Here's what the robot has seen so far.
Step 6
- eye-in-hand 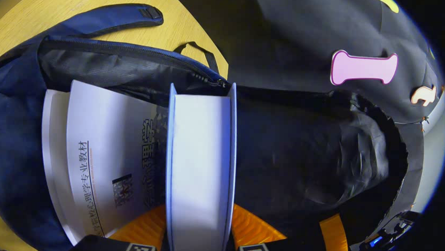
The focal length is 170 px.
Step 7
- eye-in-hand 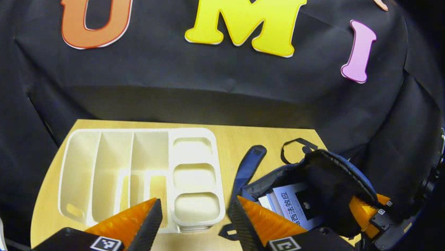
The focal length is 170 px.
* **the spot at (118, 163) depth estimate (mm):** 401
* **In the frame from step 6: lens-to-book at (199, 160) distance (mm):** 100
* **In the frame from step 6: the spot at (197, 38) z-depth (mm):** 389
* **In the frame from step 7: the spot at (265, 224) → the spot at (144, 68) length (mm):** 531
